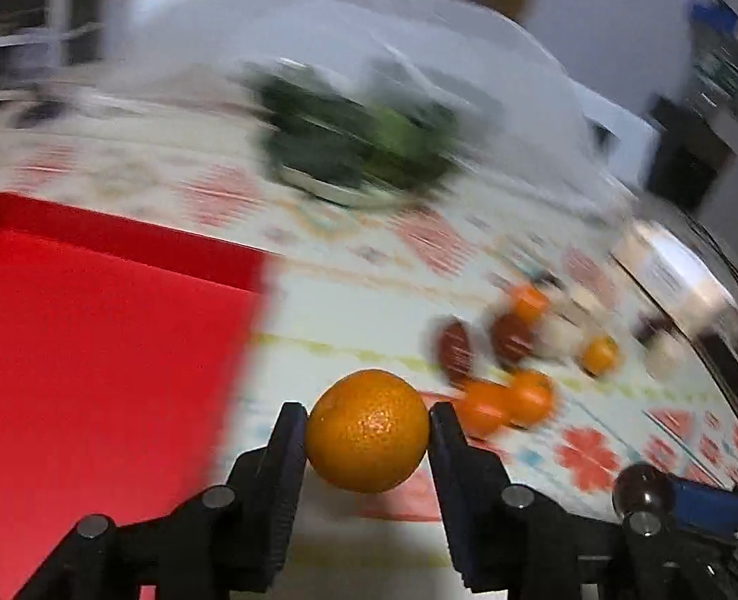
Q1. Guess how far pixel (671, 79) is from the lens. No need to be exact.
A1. 127 centimeters

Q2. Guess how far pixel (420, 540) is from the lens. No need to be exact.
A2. 18 centimeters

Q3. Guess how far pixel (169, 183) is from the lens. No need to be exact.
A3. 33 centimeters

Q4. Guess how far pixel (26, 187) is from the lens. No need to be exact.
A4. 28 centimeters

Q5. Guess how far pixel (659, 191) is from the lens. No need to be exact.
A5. 133 centimeters

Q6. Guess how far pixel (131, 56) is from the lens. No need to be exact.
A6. 39 centimeters

